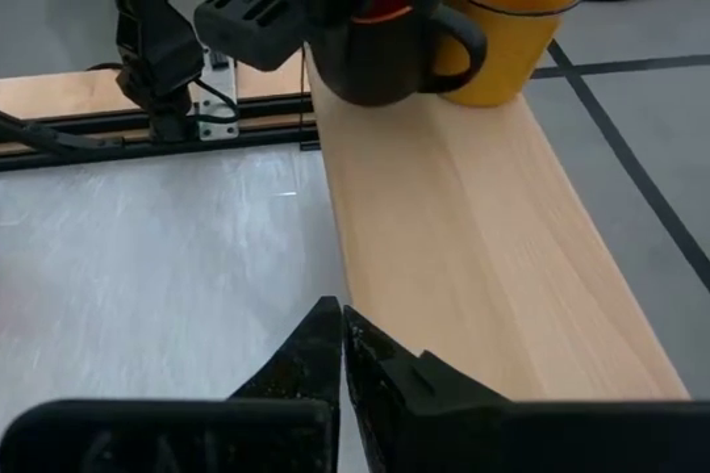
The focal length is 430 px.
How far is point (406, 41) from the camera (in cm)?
30.6
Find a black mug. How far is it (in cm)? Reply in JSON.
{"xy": [374, 53], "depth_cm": 30.6}
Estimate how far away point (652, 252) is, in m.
1.412
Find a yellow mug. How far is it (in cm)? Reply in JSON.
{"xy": [517, 21], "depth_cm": 31.3}
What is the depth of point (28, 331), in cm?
43.6
